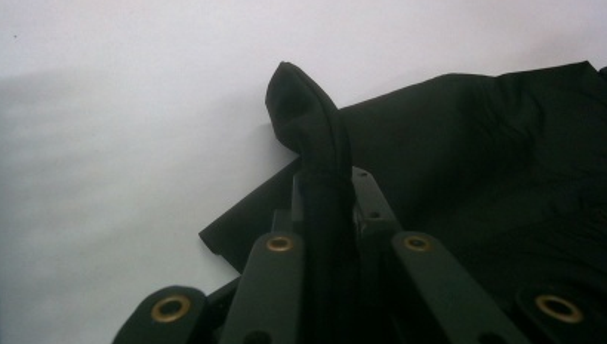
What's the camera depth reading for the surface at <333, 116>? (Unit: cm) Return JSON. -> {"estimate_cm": 13.8}
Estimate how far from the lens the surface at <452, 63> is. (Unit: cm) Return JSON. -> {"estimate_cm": 24.9}
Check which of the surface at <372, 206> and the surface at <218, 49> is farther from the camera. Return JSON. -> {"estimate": "surface at <218, 49>"}
